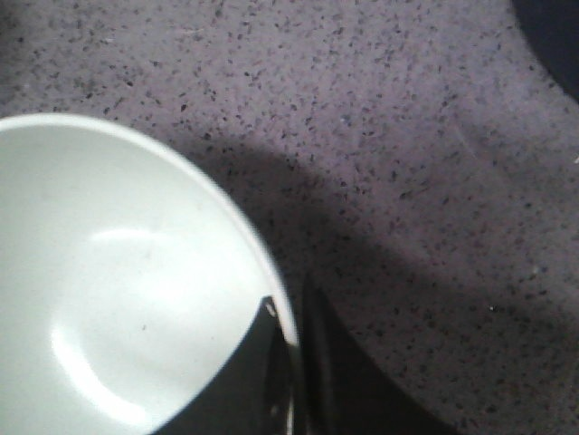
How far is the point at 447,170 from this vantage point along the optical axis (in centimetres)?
17.0

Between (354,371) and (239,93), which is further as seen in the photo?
(239,93)

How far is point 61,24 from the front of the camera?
7.65 inches

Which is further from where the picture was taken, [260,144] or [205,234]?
[260,144]

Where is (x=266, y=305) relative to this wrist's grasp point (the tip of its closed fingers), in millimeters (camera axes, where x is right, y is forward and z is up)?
(-8, -11, 9)

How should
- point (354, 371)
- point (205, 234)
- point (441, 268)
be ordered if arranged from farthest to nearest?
point (441, 268)
point (205, 234)
point (354, 371)

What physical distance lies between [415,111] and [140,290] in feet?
0.403

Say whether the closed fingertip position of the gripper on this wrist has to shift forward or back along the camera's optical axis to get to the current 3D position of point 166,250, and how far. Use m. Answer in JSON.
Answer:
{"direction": "forward", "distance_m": 0.038}

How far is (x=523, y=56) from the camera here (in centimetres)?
17.2

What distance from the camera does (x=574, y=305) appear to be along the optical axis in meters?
0.159

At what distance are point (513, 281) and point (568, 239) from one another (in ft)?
0.081

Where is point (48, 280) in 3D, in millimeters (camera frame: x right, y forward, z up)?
(-82, 156, -25)

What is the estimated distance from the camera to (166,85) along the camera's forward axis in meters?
0.186

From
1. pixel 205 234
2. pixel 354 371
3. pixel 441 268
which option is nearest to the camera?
pixel 354 371

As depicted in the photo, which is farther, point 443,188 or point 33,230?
point 443,188

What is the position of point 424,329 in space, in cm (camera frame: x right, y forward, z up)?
(5.0, 16.3, -4.5)

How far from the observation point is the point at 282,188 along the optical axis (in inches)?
6.90

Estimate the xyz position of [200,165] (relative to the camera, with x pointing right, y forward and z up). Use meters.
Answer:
(-0.035, 0.180, 0.017)

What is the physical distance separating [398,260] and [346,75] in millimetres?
76

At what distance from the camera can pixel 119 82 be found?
18.9 cm

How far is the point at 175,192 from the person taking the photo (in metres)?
0.137

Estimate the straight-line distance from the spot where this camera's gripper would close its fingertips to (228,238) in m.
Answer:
0.038

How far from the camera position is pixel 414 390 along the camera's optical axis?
16.1cm

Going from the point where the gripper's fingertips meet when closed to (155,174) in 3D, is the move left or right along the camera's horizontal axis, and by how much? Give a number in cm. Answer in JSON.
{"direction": "left", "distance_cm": 4.2}

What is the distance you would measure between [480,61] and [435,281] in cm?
8.6

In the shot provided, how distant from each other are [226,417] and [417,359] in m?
0.115

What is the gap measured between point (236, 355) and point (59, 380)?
0.348 ft
